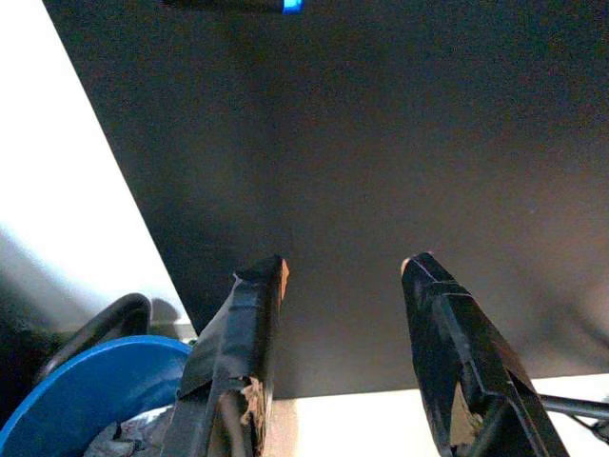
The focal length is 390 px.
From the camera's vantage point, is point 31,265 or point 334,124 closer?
point 334,124

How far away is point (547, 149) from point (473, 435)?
0.360 meters

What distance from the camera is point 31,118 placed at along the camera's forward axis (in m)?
0.459

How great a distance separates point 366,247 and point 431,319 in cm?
35.6

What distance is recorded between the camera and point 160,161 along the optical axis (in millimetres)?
341

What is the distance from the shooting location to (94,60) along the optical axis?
0.900 feet

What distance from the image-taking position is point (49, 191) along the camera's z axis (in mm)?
543

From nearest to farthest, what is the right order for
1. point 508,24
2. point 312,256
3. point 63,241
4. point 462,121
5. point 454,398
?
point 454,398 < point 508,24 < point 462,121 < point 312,256 < point 63,241

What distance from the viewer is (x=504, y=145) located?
344mm

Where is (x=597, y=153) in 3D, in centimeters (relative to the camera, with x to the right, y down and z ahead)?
(27.2, -6.6, 35.6)

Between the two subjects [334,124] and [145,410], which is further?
[145,410]

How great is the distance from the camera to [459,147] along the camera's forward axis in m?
0.343

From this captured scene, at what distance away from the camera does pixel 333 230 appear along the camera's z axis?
0.413 metres

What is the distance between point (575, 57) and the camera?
29.1 cm

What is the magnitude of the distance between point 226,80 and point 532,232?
366 mm

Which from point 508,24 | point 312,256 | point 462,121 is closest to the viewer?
point 508,24

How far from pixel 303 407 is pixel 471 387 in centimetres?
78.0

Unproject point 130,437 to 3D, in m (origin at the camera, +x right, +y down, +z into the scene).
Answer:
(-0.282, 0.346, 0.625)

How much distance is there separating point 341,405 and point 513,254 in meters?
0.480

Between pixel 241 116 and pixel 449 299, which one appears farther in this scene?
pixel 241 116

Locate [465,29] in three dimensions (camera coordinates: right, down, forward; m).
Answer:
(0.114, -0.137, 0.271)

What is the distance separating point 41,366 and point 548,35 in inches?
30.19

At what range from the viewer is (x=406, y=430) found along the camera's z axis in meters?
0.732
